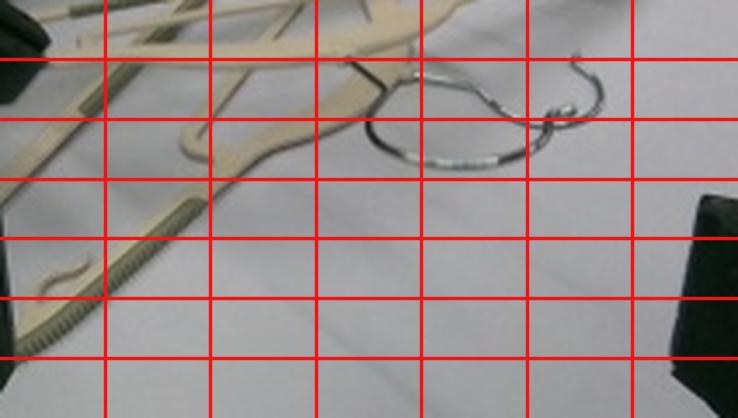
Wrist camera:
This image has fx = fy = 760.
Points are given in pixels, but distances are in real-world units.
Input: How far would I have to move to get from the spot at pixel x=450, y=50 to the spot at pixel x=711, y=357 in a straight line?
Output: 10.3 in.
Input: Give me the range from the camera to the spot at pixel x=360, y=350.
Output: 9.2 in.
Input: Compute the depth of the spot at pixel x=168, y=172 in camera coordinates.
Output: 11.4 in.
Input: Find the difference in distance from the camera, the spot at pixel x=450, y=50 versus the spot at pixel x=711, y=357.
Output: 9.7 in.
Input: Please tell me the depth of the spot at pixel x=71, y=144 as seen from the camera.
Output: 11.8 in.
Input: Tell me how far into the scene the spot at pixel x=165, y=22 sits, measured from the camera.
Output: 14.0 in.
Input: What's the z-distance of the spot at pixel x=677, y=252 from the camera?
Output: 10.3 in.
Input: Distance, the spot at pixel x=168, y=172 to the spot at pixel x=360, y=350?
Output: 4.3 in.
